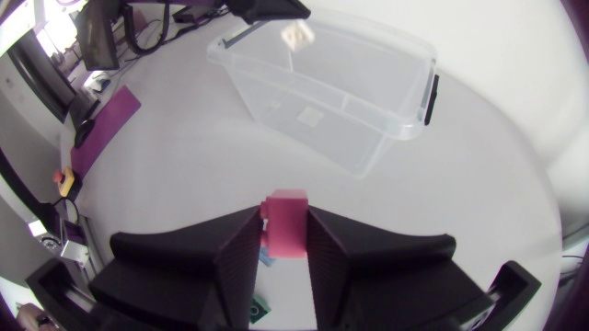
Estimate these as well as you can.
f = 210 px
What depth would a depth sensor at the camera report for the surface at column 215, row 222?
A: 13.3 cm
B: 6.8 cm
B

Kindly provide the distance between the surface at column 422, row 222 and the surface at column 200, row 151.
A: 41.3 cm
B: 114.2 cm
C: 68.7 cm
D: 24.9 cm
A

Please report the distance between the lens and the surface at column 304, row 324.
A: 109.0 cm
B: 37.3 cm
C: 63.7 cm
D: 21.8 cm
D

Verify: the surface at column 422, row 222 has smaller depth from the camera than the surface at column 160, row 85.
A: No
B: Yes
B

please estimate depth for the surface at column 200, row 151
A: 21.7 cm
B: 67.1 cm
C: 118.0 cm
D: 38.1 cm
D

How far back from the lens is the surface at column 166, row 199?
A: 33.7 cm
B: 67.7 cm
A

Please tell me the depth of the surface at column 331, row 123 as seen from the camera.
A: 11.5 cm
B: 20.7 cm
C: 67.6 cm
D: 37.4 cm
D

